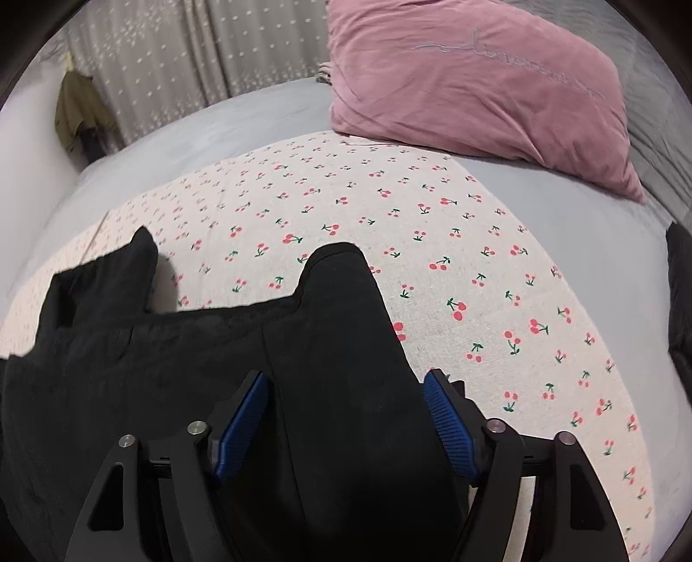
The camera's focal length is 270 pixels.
Prompt: Find the distance between the surface at (x=214, y=157) and the camera. Reply in plain English.
Response: Somewhere near 385 millimetres.

Prompt: Find the distance between the cherry-print sheet at pixel (x=475, y=281) and the camera. Reply in plain English.
Response: Somewhere near 183 millimetres.

Prompt: Find the distance between the surface at (x=138, y=285) and the camera. Reply in plain English.
Response: Somewhere near 170 millimetres.

Prompt: Find the distance between the garment at pixel (x=174, y=368) and the camera. Reply in plain English.
Response: Somewhere near 136 millimetres.

Prompt: Find the distance between the surface at (x=552, y=443) and the camera. Reply in plain English.
Response: Somewhere near 61 millimetres.

